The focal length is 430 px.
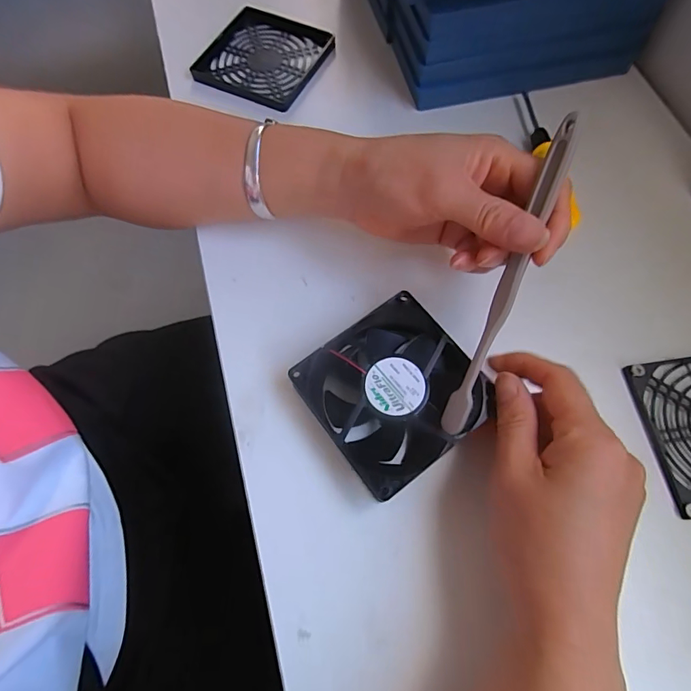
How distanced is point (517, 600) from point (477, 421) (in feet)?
0.284

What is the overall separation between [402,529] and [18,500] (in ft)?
0.685

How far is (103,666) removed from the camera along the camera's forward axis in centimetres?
34.5

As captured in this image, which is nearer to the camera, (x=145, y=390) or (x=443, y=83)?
(x=443, y=83)

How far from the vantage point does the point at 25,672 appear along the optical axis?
20.0 centimetres

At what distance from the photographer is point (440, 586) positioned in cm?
22.5

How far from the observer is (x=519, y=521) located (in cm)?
19.1

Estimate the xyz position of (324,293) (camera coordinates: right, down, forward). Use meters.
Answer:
(-0.015, -0.036, 0.300)

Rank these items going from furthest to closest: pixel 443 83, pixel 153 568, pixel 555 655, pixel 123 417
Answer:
pixel 123 417 → pixel 153 568 → pixel 443 83 → pixel 555 655

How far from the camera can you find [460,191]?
0.222 meters

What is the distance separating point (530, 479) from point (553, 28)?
0.334m

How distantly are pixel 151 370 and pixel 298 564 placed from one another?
1.136 ft

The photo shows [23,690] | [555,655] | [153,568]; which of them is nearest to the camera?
[555,655]

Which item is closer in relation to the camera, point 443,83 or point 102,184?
point 102,184

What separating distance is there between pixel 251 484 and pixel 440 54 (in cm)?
33.6

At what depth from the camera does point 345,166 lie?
0.812 feet

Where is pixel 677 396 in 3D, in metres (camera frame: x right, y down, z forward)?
(0.204, 0.031, 0.263)

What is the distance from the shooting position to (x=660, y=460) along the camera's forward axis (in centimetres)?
25.2

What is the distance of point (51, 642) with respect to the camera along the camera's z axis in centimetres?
21.9

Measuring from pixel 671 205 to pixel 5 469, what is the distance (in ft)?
1.496

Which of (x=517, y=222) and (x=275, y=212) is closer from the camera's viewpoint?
(x=517, y=222)

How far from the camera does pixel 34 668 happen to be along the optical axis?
205 mm

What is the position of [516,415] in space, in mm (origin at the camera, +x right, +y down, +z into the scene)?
(88, 36, 221)
